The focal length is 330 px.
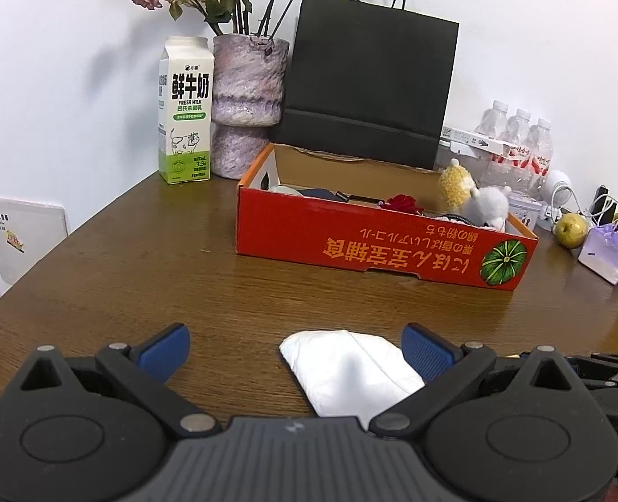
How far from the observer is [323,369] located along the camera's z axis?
192mm

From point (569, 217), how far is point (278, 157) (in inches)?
22.05

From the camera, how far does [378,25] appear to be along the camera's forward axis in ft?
1.362

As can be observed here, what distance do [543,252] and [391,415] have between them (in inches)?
22.22

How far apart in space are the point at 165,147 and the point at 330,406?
0.436m

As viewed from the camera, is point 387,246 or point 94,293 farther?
point 387,246

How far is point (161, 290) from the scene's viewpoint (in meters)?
0.262

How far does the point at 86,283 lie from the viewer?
0.248m

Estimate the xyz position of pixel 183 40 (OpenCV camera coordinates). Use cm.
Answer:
(-18.8, -32.0, 40.6)

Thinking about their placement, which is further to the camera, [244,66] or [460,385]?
[244,66]

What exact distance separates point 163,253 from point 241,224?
8.6 centimetres

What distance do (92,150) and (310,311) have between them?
2.179ft

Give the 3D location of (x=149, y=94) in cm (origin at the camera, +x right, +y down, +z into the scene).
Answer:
(-32.2, -31.8, 56.3)

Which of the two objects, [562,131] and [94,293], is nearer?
[94,293]

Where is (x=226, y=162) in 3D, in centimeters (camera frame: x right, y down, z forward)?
(-13.6, -14.6, 52.1)

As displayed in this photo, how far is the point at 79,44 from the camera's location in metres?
0.495

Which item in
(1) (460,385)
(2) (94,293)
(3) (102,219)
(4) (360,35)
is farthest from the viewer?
(4) (360,35)

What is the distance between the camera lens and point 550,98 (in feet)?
1.730

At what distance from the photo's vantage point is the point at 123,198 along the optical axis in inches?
16.25

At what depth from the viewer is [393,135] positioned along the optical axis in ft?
1.604

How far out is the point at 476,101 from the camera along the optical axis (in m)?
0.554

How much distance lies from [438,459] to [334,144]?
0.498 meters

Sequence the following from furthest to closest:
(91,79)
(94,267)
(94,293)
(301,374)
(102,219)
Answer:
(91,79)
(102,219)
(94,267)
(94,293)
(301,374)
